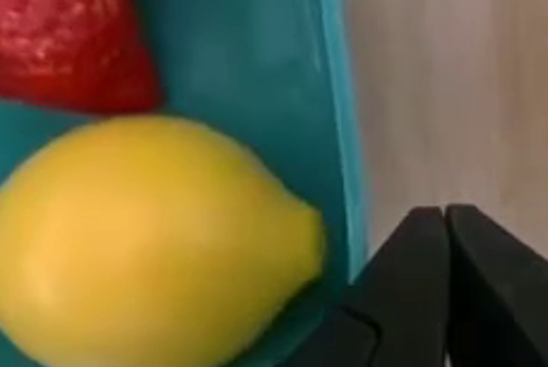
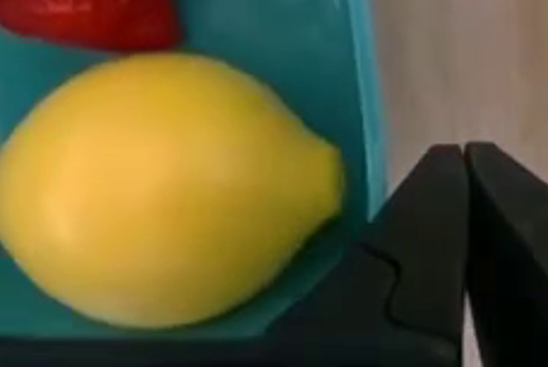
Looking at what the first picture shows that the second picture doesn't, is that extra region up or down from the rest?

up

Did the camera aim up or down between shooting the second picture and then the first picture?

up

